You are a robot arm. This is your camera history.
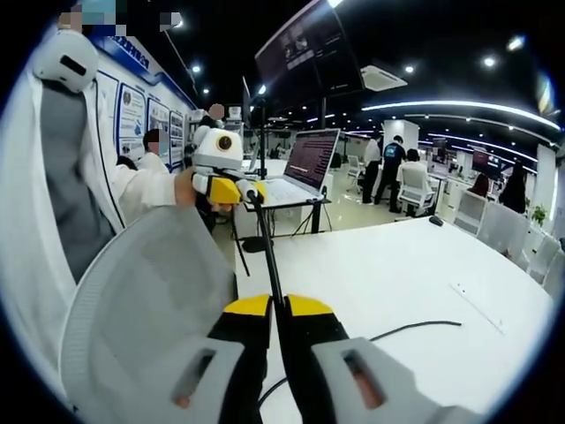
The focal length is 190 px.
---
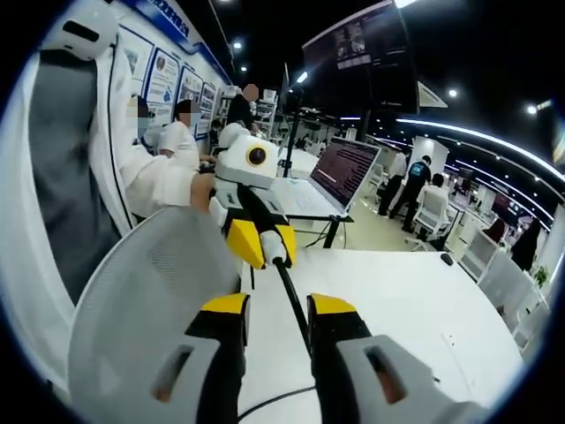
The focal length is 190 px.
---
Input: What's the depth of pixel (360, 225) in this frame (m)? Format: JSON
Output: {"result_m": 2.822}
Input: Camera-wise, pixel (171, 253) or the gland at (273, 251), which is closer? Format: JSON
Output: {"result": "gland at (273, 251)"}
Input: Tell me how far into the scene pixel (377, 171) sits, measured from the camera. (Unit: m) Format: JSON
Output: {"result_m": 4.087}
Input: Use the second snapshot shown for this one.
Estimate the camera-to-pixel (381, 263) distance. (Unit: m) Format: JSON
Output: {"result_m": 0.620}
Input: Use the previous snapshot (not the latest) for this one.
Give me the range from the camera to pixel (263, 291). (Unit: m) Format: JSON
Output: {"result_m": 0.405}
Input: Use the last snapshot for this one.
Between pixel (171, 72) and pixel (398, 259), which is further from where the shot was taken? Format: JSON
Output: {"result": "pixel (171, 72)"}
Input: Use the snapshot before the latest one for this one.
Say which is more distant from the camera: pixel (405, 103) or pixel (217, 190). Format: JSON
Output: {"result": "pixel (405, 103)"}
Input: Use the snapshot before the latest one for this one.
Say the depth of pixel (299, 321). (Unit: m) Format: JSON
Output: {"result_m": 0.082}
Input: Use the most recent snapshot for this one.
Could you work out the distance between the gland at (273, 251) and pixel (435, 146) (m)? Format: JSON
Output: {"result_m": 6.474}
